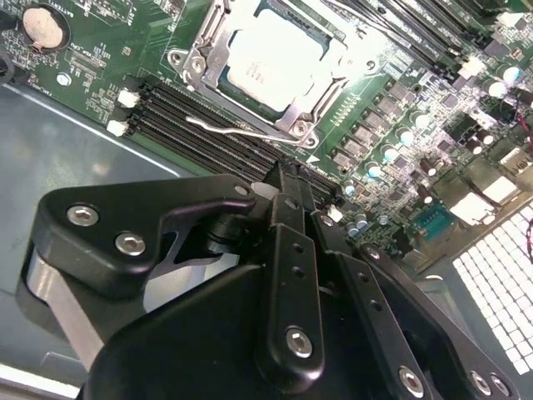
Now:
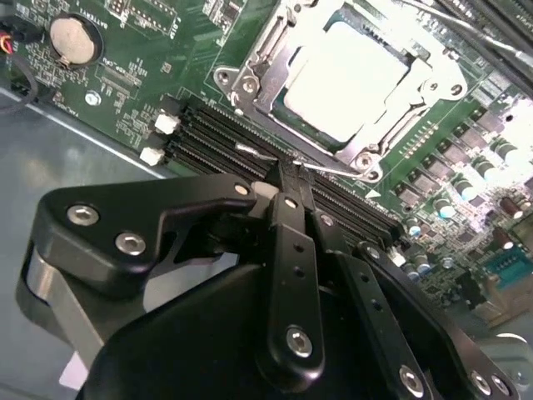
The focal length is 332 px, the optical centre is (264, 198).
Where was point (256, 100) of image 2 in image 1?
[204, 77]
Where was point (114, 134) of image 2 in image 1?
[84, 111]
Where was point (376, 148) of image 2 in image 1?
[309, 117]
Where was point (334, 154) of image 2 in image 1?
[274, 123]
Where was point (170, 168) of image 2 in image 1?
[135, 140]
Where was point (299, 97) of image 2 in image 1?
[241, 74]
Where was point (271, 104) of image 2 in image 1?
[216, 80]
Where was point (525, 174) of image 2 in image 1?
[435, 137]
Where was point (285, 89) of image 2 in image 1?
[227, 67]
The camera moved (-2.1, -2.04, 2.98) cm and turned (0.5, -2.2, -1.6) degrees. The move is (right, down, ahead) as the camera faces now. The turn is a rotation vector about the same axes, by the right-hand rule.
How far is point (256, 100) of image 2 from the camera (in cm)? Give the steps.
In image 1: (204, 77)
Lens distortion: small
Without the rotation = (204, 77) rotated by (-0.5, 2.2, 1.6) degrees = (221, 80)
Parallax in x = 221 - 256 = -35 px
Pixels from centre = 221 - 264 = -43 px
Depth = (focal length * move right - pixels from centre * move ahead) / parallax = (332 * (-2.1) - (-43) * 2.98) / (-35) = (-697.2 - (-128.14)) / (-35) = -569.06 / (-35) = 16.3 cm
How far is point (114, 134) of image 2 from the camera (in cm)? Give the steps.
In image 1: (84, 111)
Lens distortion: small
Without the rotation = (84, 111) rotated by (-0.5, 2.2, 1.6) degrees = (103, 111)
Parallax in y = 111 - 134 = -23 px
Pixels from centre = 111 - 198 = -87 px
Depth = (focal length * move down - pixels from centre * move ahead) / parallax = (332 * (-2.04) - (-87) * 2.98) / (-23) = (-677.28 - (-259.26)) / (-23) = -418.02 / (-23) = 18.2 cm
